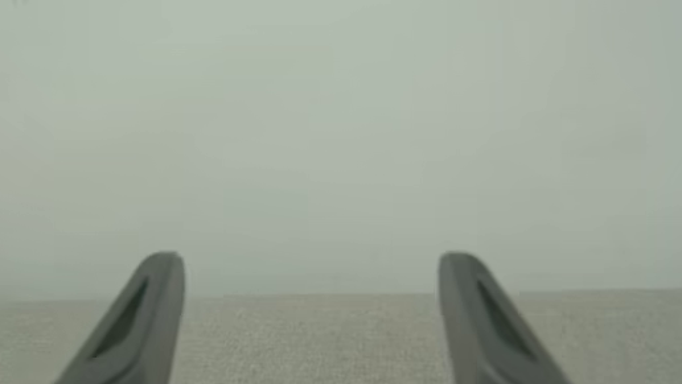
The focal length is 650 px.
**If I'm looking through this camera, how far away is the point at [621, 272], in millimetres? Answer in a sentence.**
From the viewpoint of this photo, the point at [621, 272] is 621 mm away.

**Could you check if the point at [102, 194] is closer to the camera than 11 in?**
no

